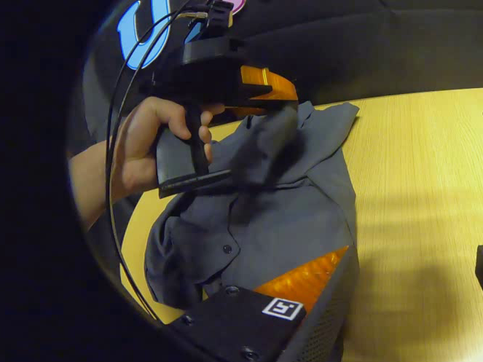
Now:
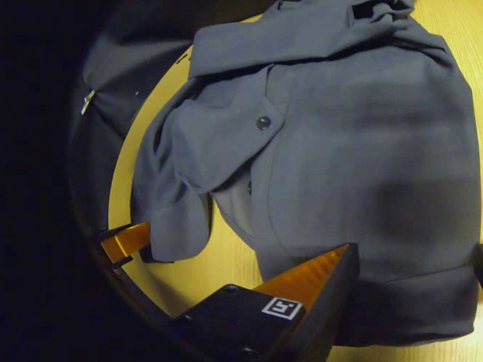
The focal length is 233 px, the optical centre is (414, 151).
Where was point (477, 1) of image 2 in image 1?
[414, 111]
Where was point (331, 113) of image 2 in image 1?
[264, 250]
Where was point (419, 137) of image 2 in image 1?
hidden
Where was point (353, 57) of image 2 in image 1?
[284, 201]
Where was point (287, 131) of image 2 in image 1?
[240, 258]
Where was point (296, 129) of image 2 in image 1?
[245, 257]
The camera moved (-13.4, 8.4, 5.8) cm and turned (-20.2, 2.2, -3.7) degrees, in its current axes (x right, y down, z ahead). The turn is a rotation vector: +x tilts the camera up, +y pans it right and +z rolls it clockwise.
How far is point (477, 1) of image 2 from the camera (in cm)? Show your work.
Same point in image 1: (414, 111)
Lens distortion: too large to triangulate
Depth by eye ≈ 36.8 cm
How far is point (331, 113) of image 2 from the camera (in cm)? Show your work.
Same point in image 1: (264, 250)
Lens distortion: too large to triangulate
Depth by eye ≈ 19.8 cm
